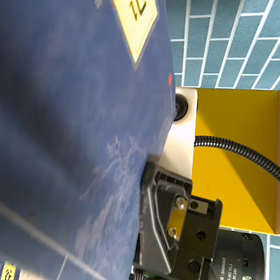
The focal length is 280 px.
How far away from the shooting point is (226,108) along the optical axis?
1.510ft

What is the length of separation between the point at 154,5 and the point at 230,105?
359 millimetres

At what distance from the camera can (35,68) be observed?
0.064m

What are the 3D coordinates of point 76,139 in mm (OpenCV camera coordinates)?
(-20, 0, 86)

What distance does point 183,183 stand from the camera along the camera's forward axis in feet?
0.562

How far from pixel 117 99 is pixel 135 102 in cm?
1.9

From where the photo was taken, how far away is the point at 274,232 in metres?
0.405

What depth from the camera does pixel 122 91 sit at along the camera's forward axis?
11.2cm

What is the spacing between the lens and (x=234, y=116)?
0.455m

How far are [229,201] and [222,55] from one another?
0.312 meters

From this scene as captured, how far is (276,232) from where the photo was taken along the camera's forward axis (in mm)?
402

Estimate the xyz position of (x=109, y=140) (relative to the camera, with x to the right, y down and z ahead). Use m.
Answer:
(-0.013, 0.001, 0.107)

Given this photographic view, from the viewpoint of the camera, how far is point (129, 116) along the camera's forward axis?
0.399 feet

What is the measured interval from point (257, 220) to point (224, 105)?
16.4 centimetres

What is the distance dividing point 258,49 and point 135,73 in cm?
53.2

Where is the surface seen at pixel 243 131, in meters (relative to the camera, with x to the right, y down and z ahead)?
(0.148, -0.010, 0.446)

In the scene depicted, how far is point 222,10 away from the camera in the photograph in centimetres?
49.7
